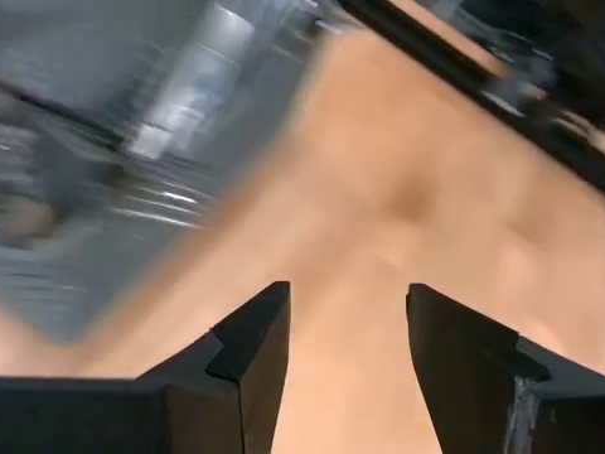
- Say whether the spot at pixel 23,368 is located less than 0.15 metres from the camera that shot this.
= no
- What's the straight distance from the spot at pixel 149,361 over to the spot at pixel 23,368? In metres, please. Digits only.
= 0.074
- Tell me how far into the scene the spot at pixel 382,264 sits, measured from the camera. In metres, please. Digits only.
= 0.389
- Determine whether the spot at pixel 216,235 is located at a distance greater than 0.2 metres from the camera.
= yes
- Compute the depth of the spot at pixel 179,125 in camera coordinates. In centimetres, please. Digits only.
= 25.2
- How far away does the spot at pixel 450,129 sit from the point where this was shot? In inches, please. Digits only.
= 21.8
